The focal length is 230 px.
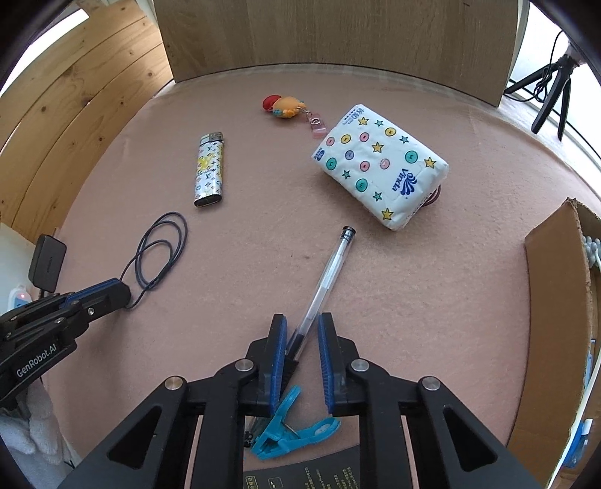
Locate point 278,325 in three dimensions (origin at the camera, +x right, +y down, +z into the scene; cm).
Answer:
(-1.1, 3.0, 10.6)

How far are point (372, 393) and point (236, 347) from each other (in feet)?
0.291

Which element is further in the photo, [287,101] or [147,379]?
[287,101]

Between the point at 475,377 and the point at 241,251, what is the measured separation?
17.5 centimetres

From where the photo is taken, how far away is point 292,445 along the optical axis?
9.1 centimetres

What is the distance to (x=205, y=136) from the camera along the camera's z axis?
18.4 cm

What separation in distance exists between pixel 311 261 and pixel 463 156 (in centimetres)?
17.4

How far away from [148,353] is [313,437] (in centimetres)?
12.3

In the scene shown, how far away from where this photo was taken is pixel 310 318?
0.126 m

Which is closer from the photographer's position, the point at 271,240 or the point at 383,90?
the point at 271,240

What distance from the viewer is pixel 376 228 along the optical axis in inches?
5.64

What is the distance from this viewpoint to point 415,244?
0.137 m

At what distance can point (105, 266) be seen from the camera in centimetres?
16.0

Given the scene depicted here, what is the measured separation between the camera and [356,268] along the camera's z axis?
136mm

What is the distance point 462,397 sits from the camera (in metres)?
0.099

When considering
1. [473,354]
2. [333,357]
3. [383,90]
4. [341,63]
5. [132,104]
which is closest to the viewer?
[333,357]

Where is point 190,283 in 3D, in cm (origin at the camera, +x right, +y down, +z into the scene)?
(-7.5, 1.6, 14.4)
